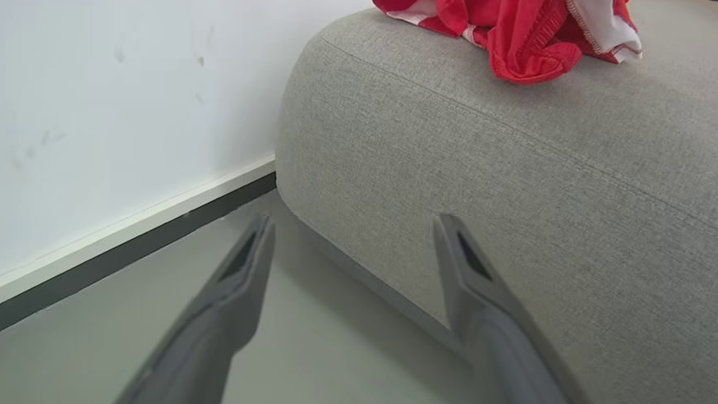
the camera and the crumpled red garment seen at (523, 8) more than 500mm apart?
no

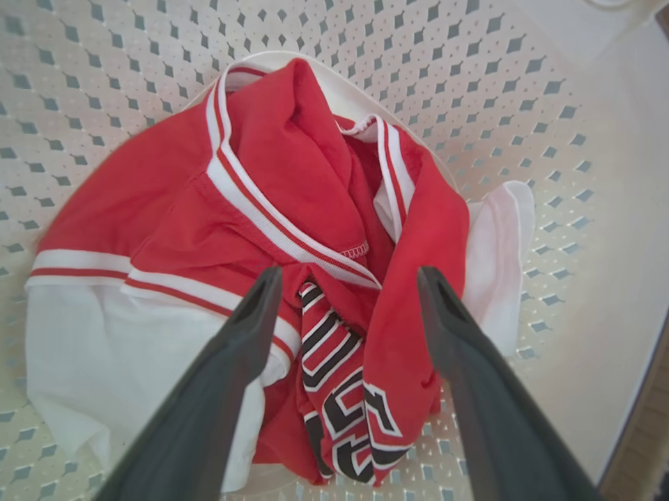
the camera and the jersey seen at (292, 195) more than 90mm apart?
yes

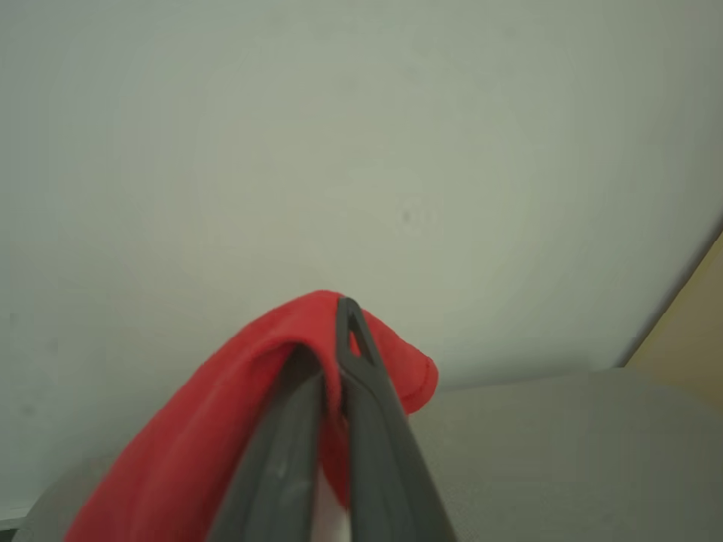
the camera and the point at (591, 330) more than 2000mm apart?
no

